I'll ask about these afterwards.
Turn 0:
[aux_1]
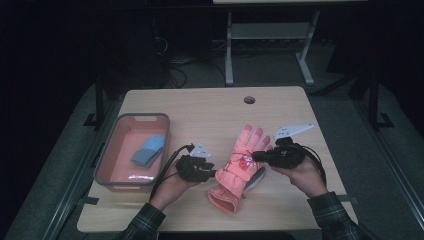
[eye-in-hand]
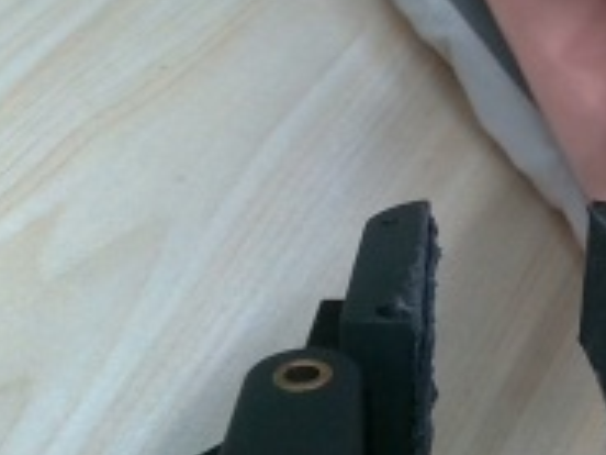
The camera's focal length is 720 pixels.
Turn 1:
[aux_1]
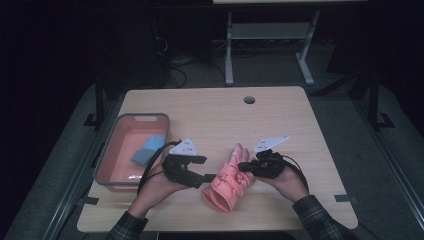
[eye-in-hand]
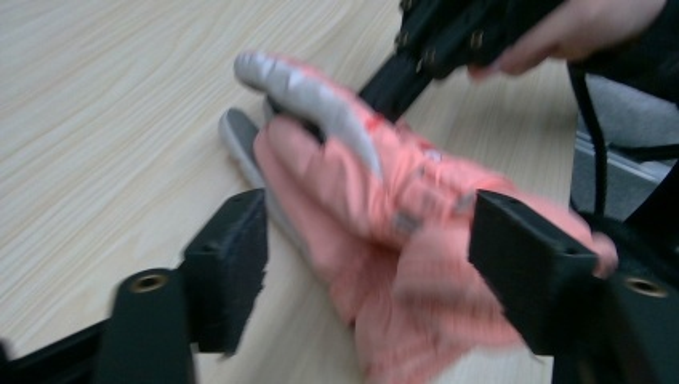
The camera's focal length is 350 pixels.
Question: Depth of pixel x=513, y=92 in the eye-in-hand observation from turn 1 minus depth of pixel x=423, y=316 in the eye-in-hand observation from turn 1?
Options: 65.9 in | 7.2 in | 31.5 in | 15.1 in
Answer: 7.2 in

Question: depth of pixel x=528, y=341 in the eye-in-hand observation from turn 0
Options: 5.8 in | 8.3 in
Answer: 5.8 in

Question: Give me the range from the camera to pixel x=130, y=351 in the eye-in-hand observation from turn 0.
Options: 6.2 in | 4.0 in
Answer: 6.2 in

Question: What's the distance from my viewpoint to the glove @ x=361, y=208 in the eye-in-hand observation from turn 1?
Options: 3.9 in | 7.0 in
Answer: 7.0 in

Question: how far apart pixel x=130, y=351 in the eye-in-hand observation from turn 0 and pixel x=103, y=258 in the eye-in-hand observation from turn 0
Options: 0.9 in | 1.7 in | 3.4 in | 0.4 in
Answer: 0.9 in

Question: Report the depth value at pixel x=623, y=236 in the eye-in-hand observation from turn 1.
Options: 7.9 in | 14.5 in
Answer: 14.5 in

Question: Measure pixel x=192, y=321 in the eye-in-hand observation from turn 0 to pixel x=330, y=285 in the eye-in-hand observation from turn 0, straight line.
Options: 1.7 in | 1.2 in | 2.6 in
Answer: 1.2 in

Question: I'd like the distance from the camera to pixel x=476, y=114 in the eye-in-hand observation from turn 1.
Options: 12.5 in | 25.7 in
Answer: 12.5 in

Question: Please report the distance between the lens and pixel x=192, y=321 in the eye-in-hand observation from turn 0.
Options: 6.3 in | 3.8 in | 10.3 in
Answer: 6.3 in

